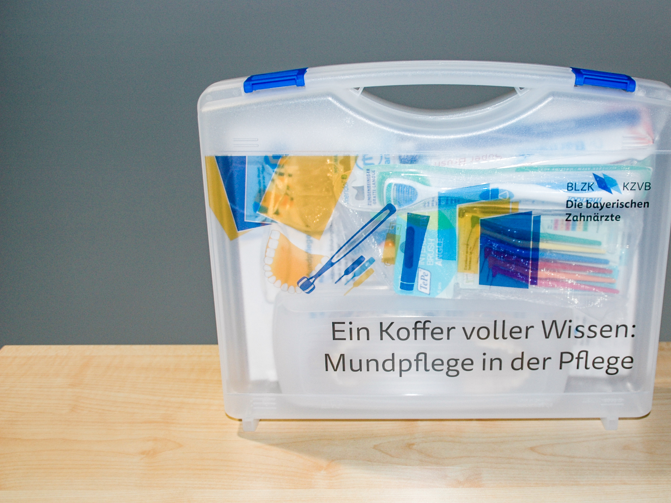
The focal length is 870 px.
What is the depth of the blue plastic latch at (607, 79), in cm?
65.1
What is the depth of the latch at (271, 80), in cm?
65.1
